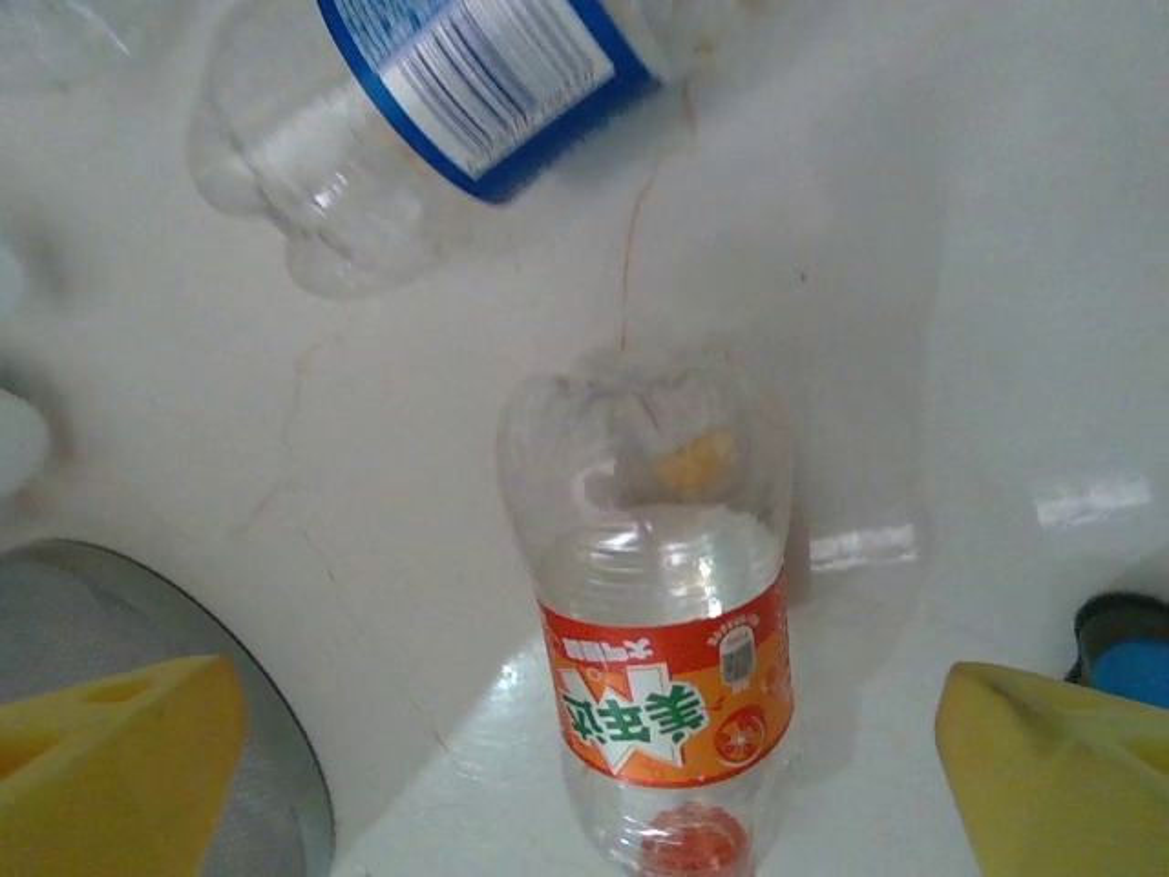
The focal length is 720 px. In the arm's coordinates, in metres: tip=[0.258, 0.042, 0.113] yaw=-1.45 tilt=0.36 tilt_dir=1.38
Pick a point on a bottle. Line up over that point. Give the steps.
Bottle: at (647, 464)
Spot straight below the gripper: (681, 520)
Offset right in the picture ≈ -0.009 m
Offset up in the picture ≈ 0.009 m
Picture right, in the arm's axes = (cos(yaw), sin(yaw)) = (cos(-1.45), sin(-1.45)) = (0.121, -0.993)
Picture up, in the arm's axes = (-sin(yaw), cos(yaw)) = (0.993, 0.121)
Move = offset right * picture right + offset up * picture up = -0.009 * (0.121, -0.993) + 0.009 * (0.993, 0.121) = (0.008, 0.010) m
Target = tip + move = (0.258, 0.042) + (0.008, 0.010) = (0.266, 0.052) m
Distance to move = sqrt(0.008^2 + 0.010^2) = 0.013 m
Lined up before the move (within 0.02 m)? 0.013 < 0.02, so yes
